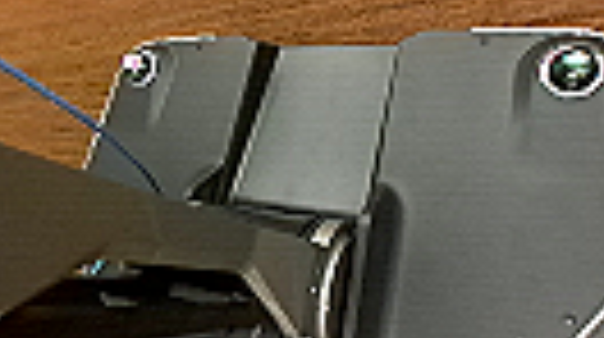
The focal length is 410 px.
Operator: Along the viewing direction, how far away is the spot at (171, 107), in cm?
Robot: 57.3cm
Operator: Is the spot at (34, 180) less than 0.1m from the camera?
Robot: no
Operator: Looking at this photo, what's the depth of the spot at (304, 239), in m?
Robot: 0.342m
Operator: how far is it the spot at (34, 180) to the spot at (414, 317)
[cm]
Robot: 31.9cm
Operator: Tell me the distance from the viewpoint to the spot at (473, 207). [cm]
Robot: 38.9cm
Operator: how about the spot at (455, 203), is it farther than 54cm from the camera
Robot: no
